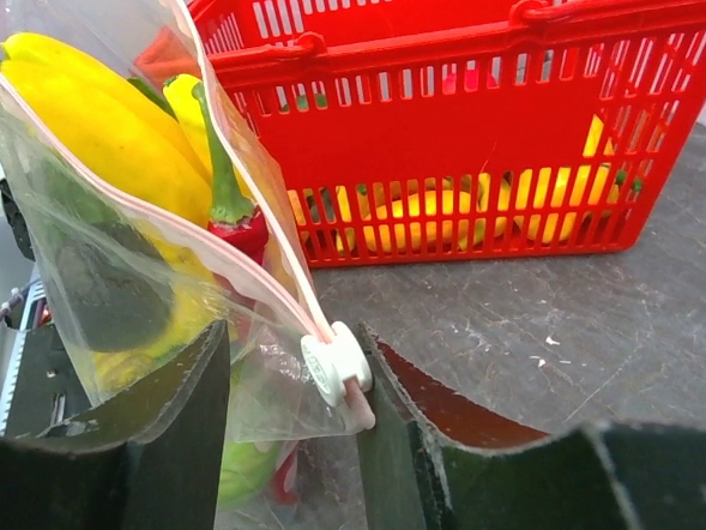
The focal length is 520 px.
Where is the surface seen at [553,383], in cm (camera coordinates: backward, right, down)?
(-41.4, 15.2, 9.1)

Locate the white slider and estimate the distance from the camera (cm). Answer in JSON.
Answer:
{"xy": [335, 362], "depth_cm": 12.7}

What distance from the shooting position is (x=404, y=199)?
465 millimetres

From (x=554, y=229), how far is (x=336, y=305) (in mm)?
210

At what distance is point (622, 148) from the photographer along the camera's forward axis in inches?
16.71

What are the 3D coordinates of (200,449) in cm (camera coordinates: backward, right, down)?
(-10.4, -3.2, 3.8)

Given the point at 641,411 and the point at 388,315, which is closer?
the point at 641,411

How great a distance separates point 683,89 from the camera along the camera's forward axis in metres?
0.390

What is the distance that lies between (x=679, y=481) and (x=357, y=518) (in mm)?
352

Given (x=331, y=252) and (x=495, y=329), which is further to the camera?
(x=331, y=252)

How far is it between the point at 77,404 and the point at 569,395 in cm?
41.1

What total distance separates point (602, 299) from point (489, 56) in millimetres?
237

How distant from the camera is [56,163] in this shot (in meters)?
0.148

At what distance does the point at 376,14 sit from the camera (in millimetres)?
623

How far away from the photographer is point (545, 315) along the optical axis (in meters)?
0.467

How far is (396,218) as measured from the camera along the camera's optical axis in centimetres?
48.3

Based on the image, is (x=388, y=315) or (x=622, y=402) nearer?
(x=622, y=402)

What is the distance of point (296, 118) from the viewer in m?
0.411
